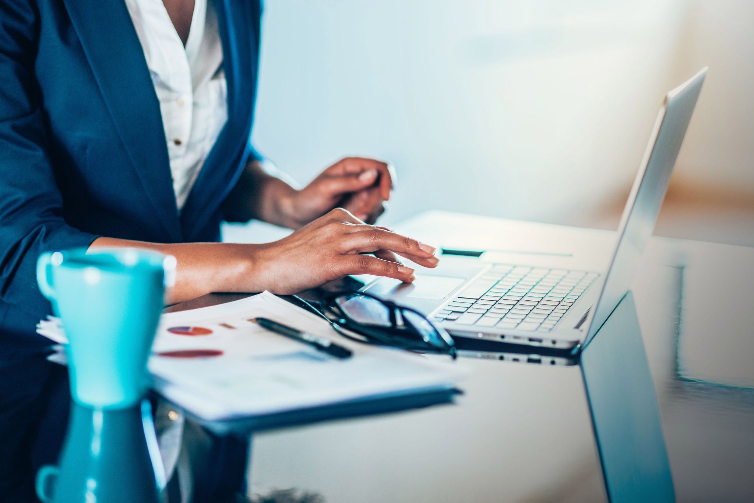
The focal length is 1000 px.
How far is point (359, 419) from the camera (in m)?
0.729
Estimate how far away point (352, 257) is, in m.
1.006
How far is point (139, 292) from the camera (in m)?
0.679
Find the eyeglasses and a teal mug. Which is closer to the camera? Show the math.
Eyeglasses: at (384, 323), depth ≈ 88.5 cm
Teal mug: at (106, 317), depth ≈ 68.0 cm
Compare the depths: 68.0 < 88.5
Closer: teal mug
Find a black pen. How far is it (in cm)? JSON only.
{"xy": [305, 338], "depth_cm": 80.9}
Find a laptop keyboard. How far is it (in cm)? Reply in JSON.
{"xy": [518, 299], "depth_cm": 103.7}
